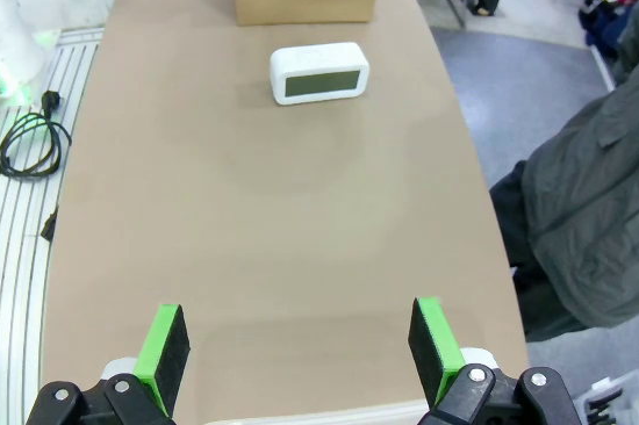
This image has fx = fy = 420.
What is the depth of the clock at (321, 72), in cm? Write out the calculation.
Actual size ≈ 14.0 cm
Edge pixels: (270, 78), (369, 68)
Apparent size = √((369 − 270)² + (78 − 68)²) = 100 px
Distance from the camera = focal length × actual size / apparent size = 420 × 14.0 / 100 = 58.8 cm
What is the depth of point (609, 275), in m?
0.534
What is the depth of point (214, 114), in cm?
59.9
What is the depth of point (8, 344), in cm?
53.8
